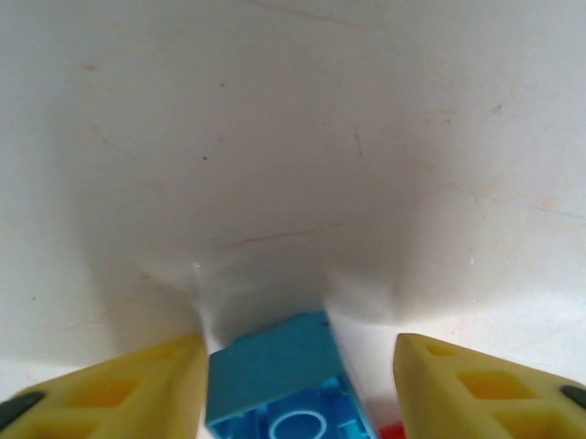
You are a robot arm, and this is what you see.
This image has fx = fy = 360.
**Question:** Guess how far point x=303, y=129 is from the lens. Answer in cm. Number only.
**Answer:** 7.4

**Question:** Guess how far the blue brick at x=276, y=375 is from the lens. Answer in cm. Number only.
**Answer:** 8.3

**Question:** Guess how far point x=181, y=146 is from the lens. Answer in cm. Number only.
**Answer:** 7.2

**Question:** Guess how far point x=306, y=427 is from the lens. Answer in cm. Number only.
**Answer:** 8.8

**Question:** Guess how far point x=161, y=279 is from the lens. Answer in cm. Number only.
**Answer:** 8.4

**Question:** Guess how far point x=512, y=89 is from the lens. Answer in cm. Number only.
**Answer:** 7.7

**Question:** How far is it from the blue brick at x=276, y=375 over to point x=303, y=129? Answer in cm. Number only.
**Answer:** 5.5

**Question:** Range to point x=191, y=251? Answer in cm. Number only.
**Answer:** 8.3

